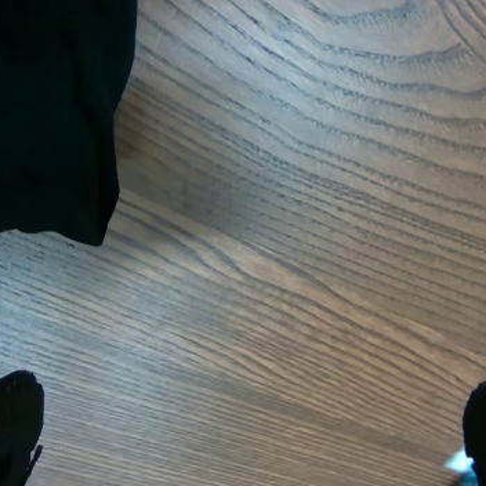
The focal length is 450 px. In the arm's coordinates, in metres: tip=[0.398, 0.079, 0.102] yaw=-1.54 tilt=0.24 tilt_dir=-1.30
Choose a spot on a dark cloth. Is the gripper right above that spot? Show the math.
Dark cloth: pixel (39, 42)
Spot straight below the gripper: (196, 219)
Gap right in the image ≈ -0.040 m
Gap up in the image ≈ 0.069 m
Image right, in the arm's axes = (cos(yaw), sin(yaw)) = (cos(-1.54), sin(-1.54)) = (0.031, -1.000)
Image up, in the arm's axes = (-sin(yaw), cos(yaw)) = (1.000, 0.031)
Move = gap right * image right + gap up * image up = -0.040 * (0.031, -1.000) + 0.069 * (1.000, 0.031) = (0.068, 0.042) m
Goal = tip + move = (0.398, 0.079) + (0.068, 0.042) = (0.466, 0.121) m
Distance to move = sqrt(0.068^2 + 0.042^2) = 0.080 m
Lined up (within 0.02 m)? 0.080 >= 0.02, so no
